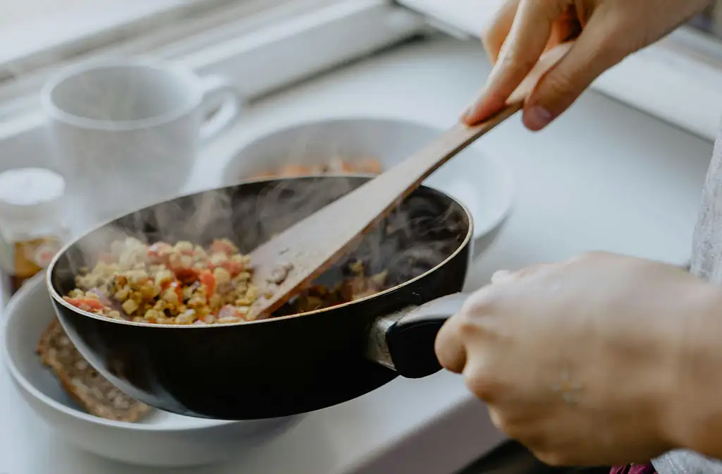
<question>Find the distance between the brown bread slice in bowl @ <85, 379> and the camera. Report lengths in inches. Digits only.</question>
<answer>27.4</answer>
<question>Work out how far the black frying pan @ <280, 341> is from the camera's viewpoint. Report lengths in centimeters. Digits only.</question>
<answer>58.5</answer>
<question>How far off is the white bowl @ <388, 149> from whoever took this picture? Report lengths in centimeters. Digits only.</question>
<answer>90.0</answer>
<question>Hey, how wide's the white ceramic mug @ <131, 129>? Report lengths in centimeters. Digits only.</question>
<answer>9.6</answer>
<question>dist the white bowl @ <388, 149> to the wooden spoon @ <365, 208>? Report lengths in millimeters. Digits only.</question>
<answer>222</answer>
